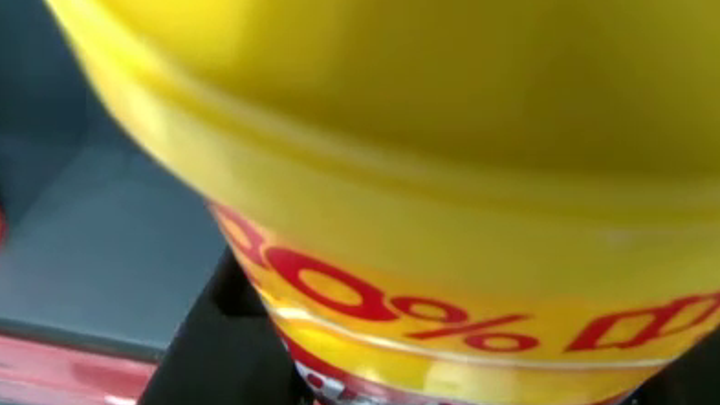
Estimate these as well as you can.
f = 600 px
The point at 123,158 — depth? (Unit: cm) Reply in plain English. The photo places the point at 123,158 at a depth of 42.8 cm.
Q: distance between the point at 92,176 and the point at 127,224? (Unit: cm) Reply in plain English. The point at 92,176 and the point at 127,224 sit about 4.7 cm from each other.
So how far is the point at 28,308 from the point at 123,158? (Unit: cm) Reply in plain English. As the crow flies, the point at 28,308 to the point at 123,158 is 11.1 cm.
